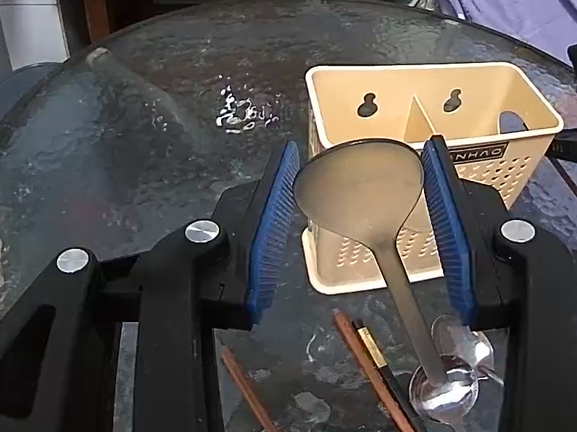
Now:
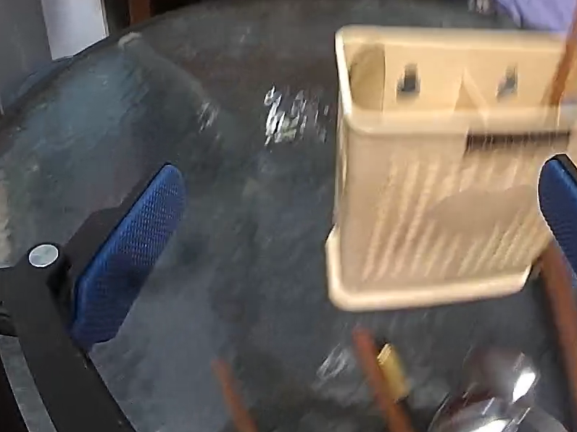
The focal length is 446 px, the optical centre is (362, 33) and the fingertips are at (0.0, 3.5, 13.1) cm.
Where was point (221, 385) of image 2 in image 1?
[229, 369]
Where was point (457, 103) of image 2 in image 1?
[409, 122]
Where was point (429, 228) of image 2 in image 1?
[391, 227]
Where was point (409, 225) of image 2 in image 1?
[374, 225]
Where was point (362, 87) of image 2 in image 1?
[329, 112]
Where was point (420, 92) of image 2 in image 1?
[377, 115]
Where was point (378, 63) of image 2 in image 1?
[343, 91]
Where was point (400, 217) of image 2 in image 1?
[366, 219]
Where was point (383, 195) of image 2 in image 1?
[351, 201]
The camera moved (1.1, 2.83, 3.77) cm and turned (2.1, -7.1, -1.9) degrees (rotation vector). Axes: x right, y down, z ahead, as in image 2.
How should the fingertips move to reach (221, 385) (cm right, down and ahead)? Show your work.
In image 1: (229, 369)
Lens distortion: too large to triangulate
Depth: about 17.9 cm
Right of the camera: about -7.8 cm
Down from the camera: about 19.5 cm
Offset = (right, down, depth) - fingertips = (-7.8, 19.5, 17.9) - (0.0, 3.5, 13.1) = (-7.8, 16.0, 4.8) cm
Between the fingers? no
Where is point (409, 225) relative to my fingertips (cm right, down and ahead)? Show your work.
In image 1: (374, 225)
Lens distortion: too large to triangulate
Depth: about 20.1 cm
Right of the camera: about 2.3 cm
Down from the camera: about 9.3 cm
Offset = (right, down, depth) - fingertips = (2.3, 9.3, 20.1) - (0.0, 3.5, 13.1) = (2.3, 5.8, 7.0) cm
Between the fingers? no
